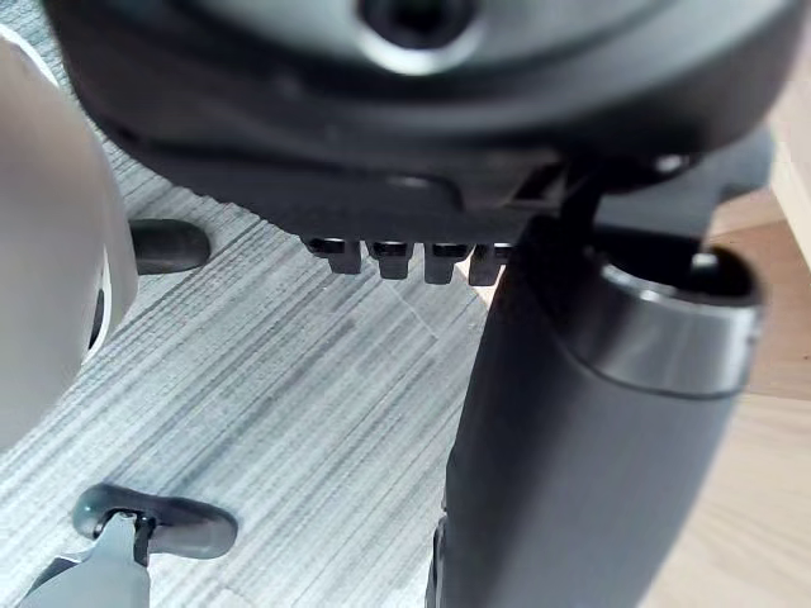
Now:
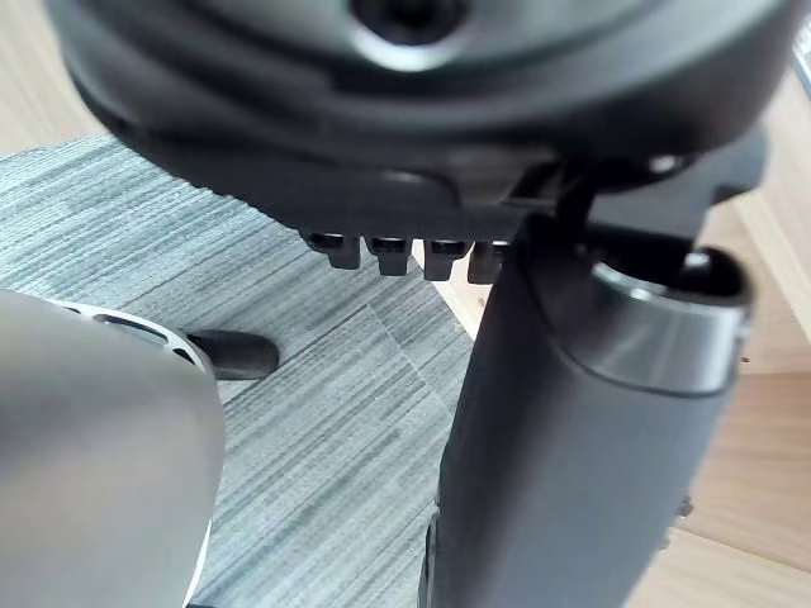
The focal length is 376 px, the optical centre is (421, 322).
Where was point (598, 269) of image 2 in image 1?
on the gripper
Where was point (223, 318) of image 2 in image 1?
[138, 206]
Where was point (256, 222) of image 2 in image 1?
hidden
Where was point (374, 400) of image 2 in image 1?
[323, 291]
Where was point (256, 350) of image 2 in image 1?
[181, 238]
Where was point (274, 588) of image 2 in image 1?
[243, 475]
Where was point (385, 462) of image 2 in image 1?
[343, 352]
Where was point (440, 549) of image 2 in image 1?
on the gripper
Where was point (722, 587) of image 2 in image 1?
hidden
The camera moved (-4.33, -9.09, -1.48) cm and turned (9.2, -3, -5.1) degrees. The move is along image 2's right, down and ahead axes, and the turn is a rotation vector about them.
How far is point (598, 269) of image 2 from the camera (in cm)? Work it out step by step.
In image 1: it moves with the camera, so can't triangulate
Depth by eye ≈ 4.3 cm
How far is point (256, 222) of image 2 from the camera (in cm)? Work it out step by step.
In image 1: hidden, so can't triangulate
Depth by eye ≈ 56.3 cm
